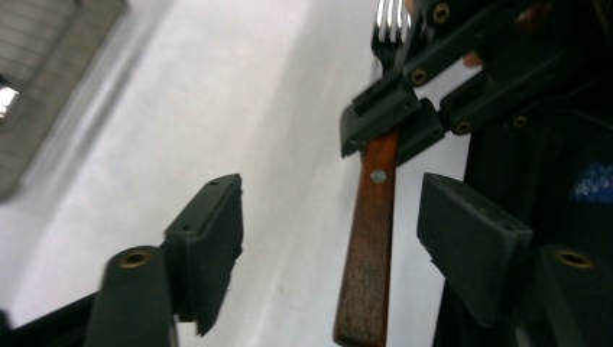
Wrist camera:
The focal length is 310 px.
- Work out how far the fork at (369, 245) is from the camera's viewpoint. (Unit: centimeters)
- 9.1 cm
- How far away from the viewer does the spot at pixel (93, 110) sit? (Unit: centimeters)
- 18.9 cm
- At what distance from the camera does the spot at pixel (191, 247) appear? (Unit: centimeters)
- 6.6 cm
- If I'm looking through this camera, how far away is the spot at pixel (75, 282)? (Unit: centimeters)
- 16.3 cm
